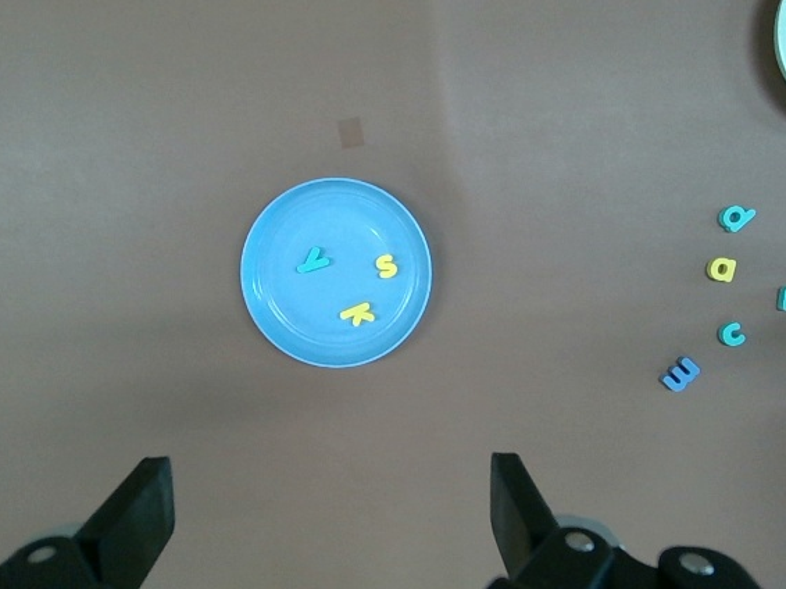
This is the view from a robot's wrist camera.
**Question:** Do you know how wide the blue plate is?
**Answer:** approx. 7.9 inches

